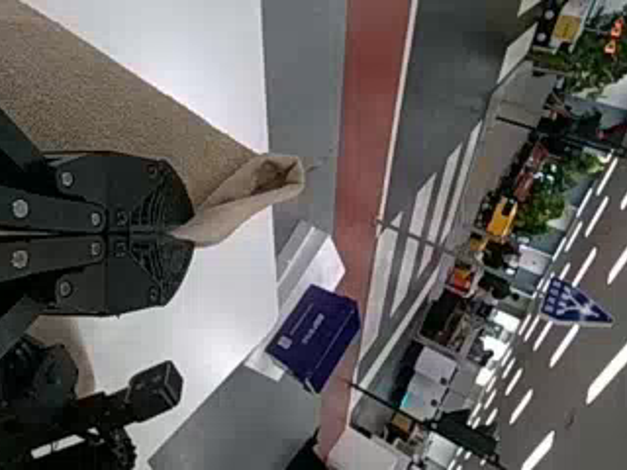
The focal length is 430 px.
Input: Which is closer to the camera if you compare point (533, 87) and point (255, 290)? Answer in JSON.
Output: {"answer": "point (255, 290)"}
Input: Kindly provide the distance between point (367, 44) and point (369, 355). Measure in m. Answer in JSON.
Output: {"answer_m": 4.42}
Input: From where this photo was taken, how far away is point (500, 57)? Measure in m. Answer in JSON.
Output: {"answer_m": 5.59}
Input: So how far away from us is point (369, 355) in this picture? Measure in m. Answer in JSON.
Output: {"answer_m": 5.93}
